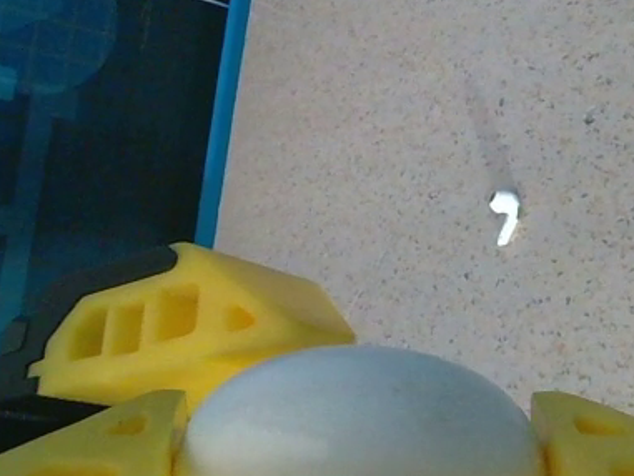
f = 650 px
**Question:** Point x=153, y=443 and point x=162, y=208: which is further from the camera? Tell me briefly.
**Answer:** Point x=162, y=208 is further.

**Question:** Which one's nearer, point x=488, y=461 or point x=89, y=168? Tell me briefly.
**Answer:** Point x=488, y=461 is the nearer one.

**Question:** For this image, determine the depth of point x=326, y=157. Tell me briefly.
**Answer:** About 53.8 cm.

